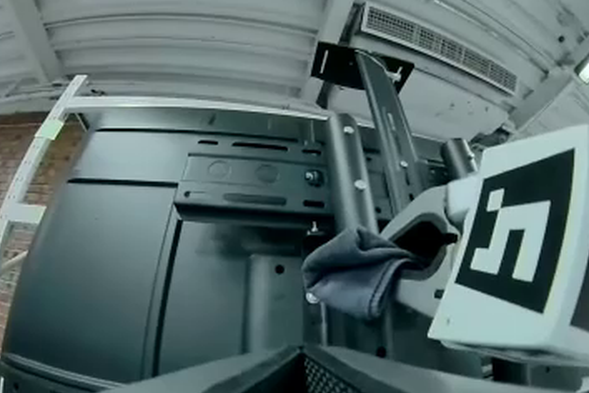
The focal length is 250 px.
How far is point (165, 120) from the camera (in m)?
0.493
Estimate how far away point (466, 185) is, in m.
0.109
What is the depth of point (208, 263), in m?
0.351
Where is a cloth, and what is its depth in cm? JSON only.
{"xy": [351, 273], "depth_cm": 18.8}
